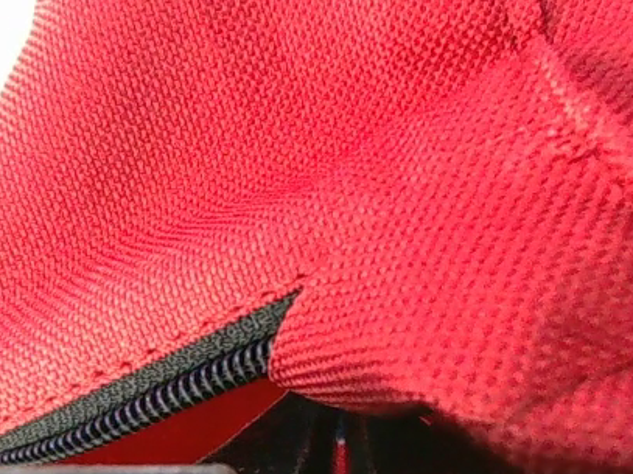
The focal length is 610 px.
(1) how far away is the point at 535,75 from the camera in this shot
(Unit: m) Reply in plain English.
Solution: 0.094 metres.
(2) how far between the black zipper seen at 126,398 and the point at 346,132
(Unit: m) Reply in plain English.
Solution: I get 0.058 metres.
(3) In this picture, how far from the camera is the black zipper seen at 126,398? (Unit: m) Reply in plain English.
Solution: It's roughly 0.100 metres from the lens.
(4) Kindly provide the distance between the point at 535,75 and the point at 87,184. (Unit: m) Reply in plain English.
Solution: It comes to 0.082 metres.
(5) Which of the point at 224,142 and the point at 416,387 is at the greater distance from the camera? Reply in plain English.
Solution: The point at 224,142 lies farther out.
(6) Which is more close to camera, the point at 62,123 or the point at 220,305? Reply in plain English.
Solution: The point at 220,305 is in front.
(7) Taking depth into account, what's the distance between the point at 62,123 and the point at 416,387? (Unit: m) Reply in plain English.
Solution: Looks like 0.083 metres.
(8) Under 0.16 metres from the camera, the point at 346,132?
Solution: Yes
